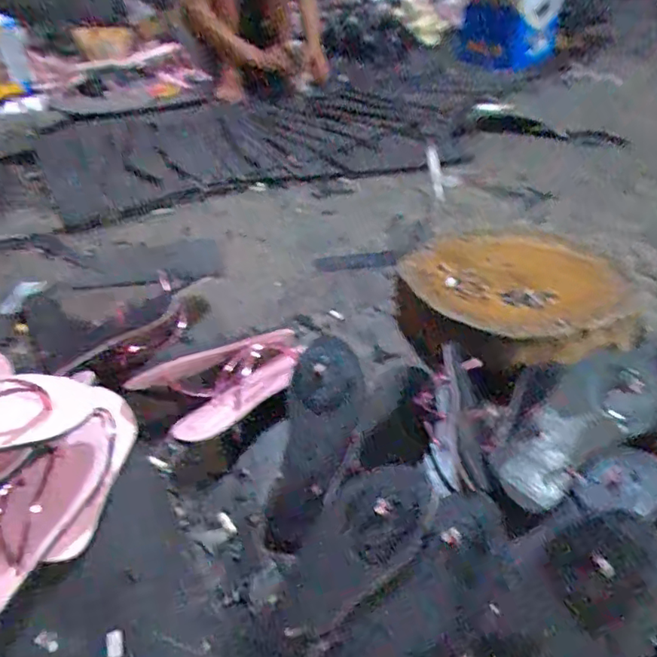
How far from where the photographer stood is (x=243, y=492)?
66.7 cm

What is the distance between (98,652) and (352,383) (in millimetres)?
390

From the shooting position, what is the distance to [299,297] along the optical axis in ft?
3.580

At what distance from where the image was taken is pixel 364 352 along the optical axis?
90.0cm

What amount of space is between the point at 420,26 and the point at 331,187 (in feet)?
3.288

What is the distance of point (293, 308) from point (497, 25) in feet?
3.605

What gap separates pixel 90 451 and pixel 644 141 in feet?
4.710

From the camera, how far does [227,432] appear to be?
2.307ft

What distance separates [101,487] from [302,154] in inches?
40.08

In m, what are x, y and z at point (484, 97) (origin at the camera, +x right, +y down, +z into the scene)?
(0.472, -0.700, 1.646)

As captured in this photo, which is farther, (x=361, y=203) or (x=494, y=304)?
(x=361, y=203)

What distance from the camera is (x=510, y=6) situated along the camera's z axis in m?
1.516

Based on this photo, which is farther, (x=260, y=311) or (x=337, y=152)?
(x=337, y=152)

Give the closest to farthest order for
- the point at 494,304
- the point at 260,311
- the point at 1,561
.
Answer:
the point at 1,561, the point at 494,304, the point at 260,311

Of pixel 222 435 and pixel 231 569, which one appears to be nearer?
pixel 231 569

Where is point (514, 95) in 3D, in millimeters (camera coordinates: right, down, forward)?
(551, -692, 1611)

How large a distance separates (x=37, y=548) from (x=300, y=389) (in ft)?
1.092

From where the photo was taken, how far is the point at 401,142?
4.964 ft

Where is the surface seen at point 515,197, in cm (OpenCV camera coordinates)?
(41.2, -28.8, 119.6)

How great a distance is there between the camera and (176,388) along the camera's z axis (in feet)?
2.617

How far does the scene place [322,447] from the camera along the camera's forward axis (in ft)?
2.171

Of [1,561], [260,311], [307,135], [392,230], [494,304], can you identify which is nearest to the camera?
[1,561]

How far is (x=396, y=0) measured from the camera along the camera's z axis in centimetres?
180.7
